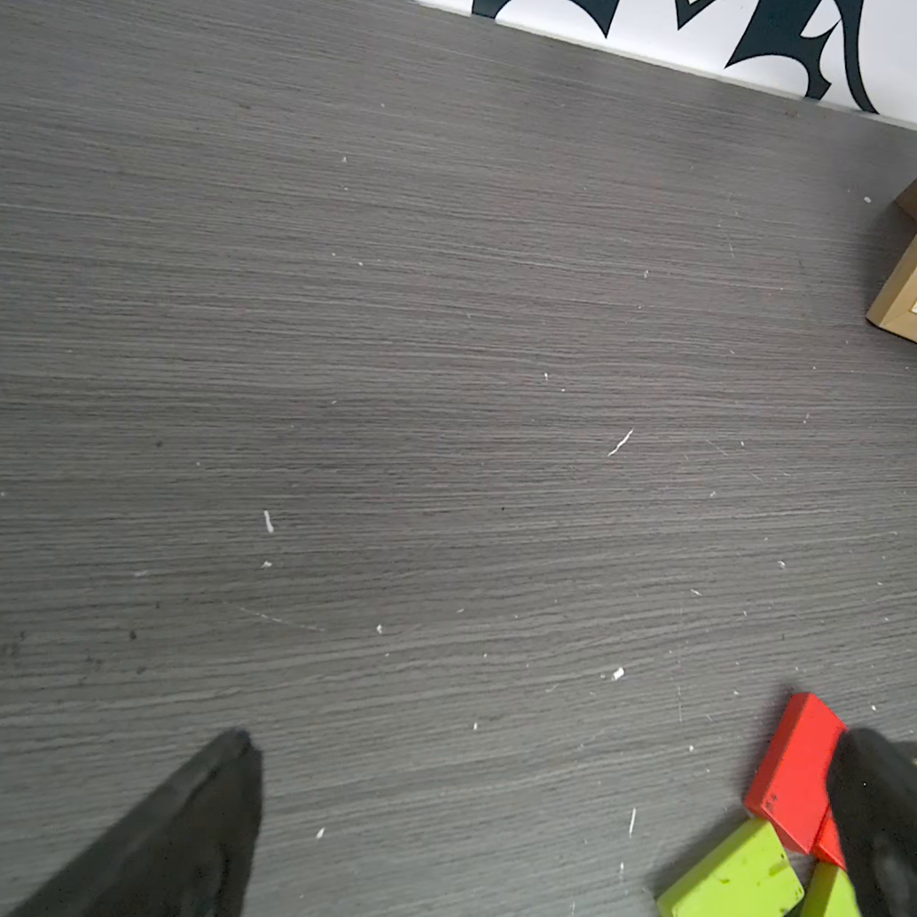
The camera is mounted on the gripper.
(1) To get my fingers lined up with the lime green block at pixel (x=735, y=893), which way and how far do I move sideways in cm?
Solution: right by 8.4 centimeters
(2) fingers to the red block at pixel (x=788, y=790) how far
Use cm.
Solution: around 23.8 centimeters
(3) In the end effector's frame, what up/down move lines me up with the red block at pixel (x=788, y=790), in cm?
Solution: down by 17.4 centimeters
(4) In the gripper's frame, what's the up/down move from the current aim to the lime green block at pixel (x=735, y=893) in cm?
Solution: down by 18.7 centimeters
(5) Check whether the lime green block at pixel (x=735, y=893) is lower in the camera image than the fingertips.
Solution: yes
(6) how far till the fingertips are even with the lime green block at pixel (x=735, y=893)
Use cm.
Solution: around 7.8 centimeters
